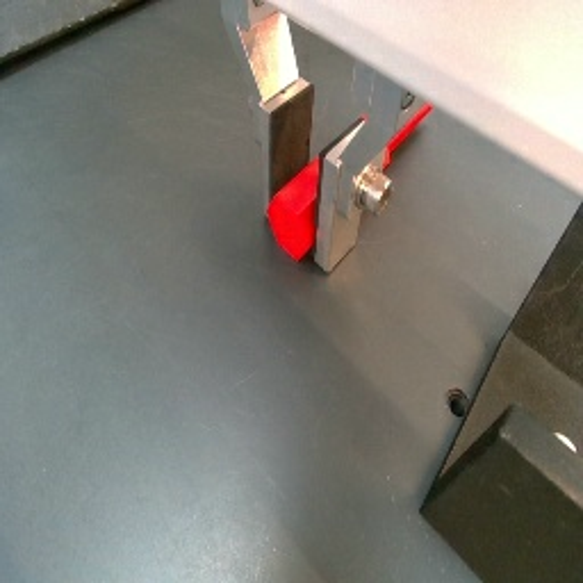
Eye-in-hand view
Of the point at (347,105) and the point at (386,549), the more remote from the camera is the point at (347,105).
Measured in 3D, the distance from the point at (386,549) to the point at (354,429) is 3 cm.
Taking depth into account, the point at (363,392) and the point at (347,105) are 13 cm apart.
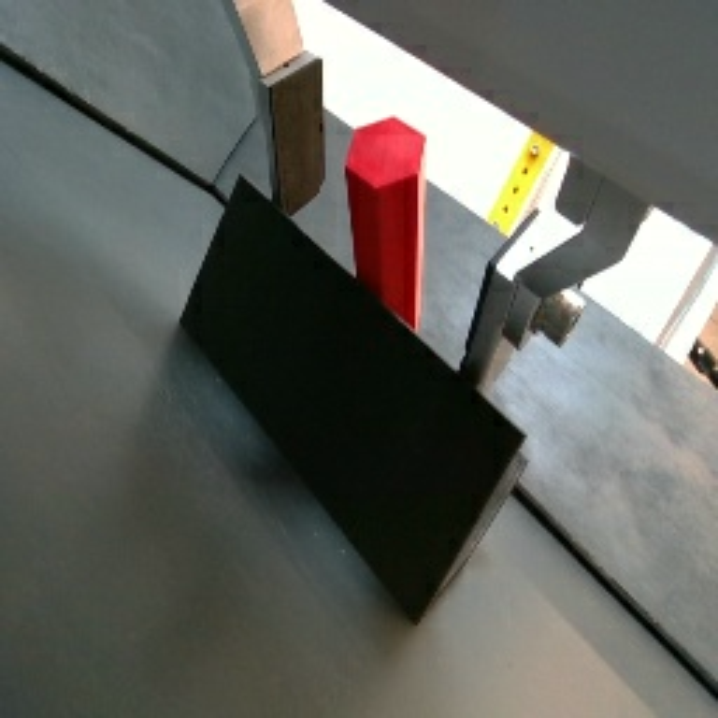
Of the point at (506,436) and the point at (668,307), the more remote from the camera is the point at (668,307).
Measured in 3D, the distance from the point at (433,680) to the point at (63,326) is 12 cm.
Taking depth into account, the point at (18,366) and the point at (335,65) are 63 cm apart.
